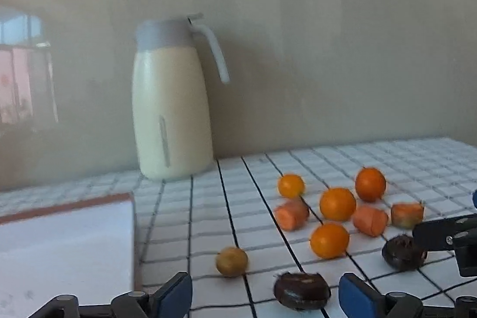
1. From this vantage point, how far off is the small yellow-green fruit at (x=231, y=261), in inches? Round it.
10 inches
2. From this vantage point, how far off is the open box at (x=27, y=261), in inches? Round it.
11 inches
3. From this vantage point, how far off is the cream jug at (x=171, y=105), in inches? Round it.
19 inches
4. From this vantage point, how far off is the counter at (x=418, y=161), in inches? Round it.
22 inches
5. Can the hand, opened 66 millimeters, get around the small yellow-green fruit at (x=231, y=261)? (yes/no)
yes
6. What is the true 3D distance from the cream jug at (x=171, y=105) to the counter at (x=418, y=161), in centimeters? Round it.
44 centimeters
